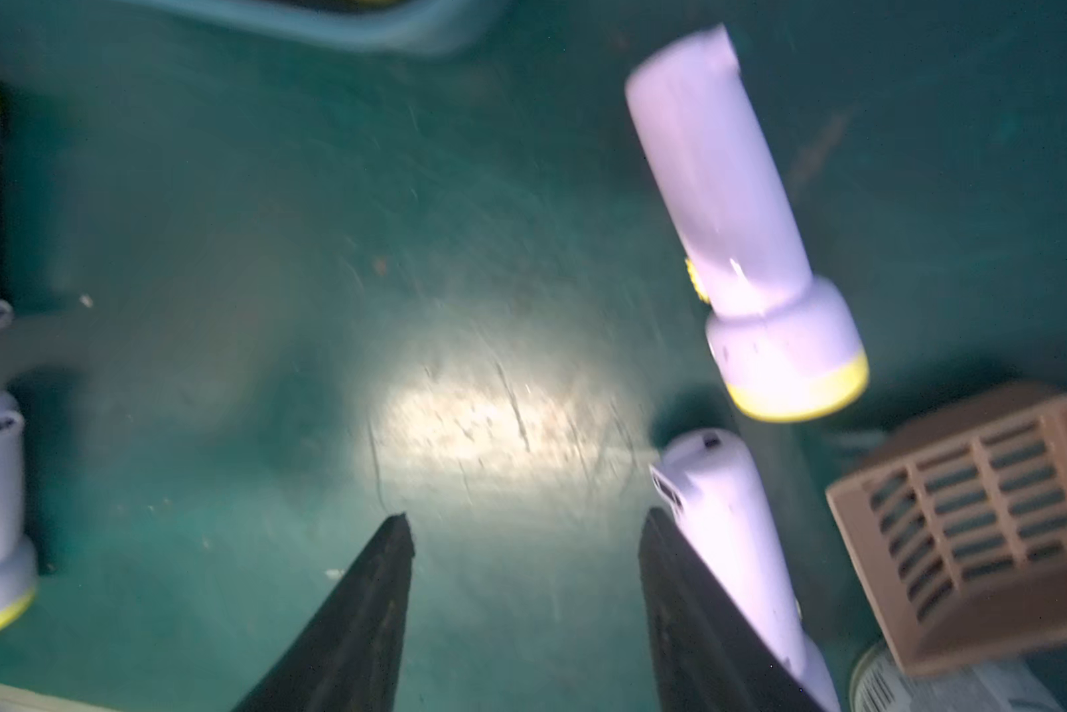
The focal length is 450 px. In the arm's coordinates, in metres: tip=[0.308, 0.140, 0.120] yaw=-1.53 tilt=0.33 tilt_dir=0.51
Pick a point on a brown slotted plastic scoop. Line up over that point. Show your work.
Brown slotted plastic scoop: at (993, 517)
Going straight down, the gripper lands at: (560, 377)
Offset right in the picture ≈ 0.178 m
Offset up in the picture ≈ -0.046 m
Picture right, in the arm's axes = (cos(yaw), sin(yaw)) = (cos(-1.53), sin(-1.53)) = (0.041, -0.999)
Picture up, in the arm's axes = (-sin(yaw), cos(yaw)) = (0.999, 0.041)
Move = offset right × picture right + offset up × picture up = 0.178 × (0.041, -0.999) + (-0.046) × (0.999, 0.041) = (-0.039, -0.180) m
Target = tip + move = (0.308, 0.140) + (-0.039, -0.180) = (0.269, -0.040) m
Distance to move = √((-0.039)² + (-0.180)²) = 0.184 m
Lined up already (within 0.02 m)? 0.184 ≥ 0.02, so no
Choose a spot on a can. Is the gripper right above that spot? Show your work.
Can: at (993, 685)
Going straight down, the gripper lands at: (560, 377)
Offset right in the picture ≈ 0.170 m
Offset up in the picture ≈ -0.099 m
Picture right, in the arm's axes = (cos(yaw), sin(yaw)) = (cos(-1.53), sin(-1.53)) = (0.041, -0.999)
Picture up, in the arm's axes = (-sin(yaw), cos(yaw)) = (0.999, 0.041)
Move = offset right × picture right + offset up × picture up = 0.170 × (0.041, -0.999) + (-0.099) × (0.999, 0.041) = (-0.092, -0.174) m
Target = tip + move = (0.308, 0.140) + (-0.092, -0.174) = (0.216, -0.034) m
Distance to move = √((-0.092)² + (-0.174)²) = 0.197 m
Lined up (within 0.02 m)? 0.197 ≥ 0.02, so no
